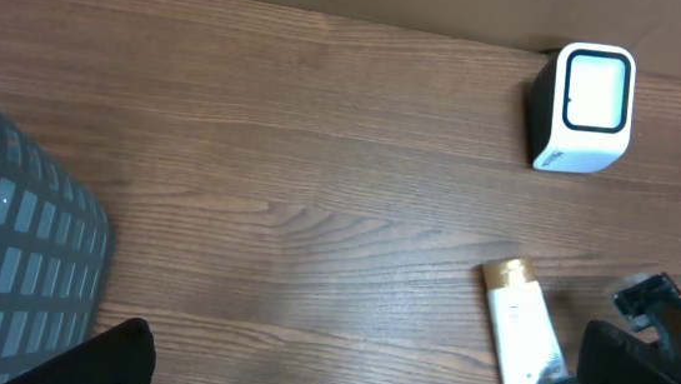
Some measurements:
### Answer this for the image: the point at (500, 347) closer to the camera than the point at (604, 198)? (Y/N)
Y

### Please tell me whether the point at (119, 307) or the point at (38, 79) is farther from the camera.
point at (38, 79)

### What depth does the camera see the point at (587, 234) at (m)? Number only.
0.448

### What distance separates the point at (148, 264) from the camera (m)? Number only.
0.412

### What's the distance from my viewpoint to the point at (426, 169) (m)? Number only.
0.461

### how far between the point at (119, 307) and the point at (587, 234)
Measure in m. Number only.
0.503

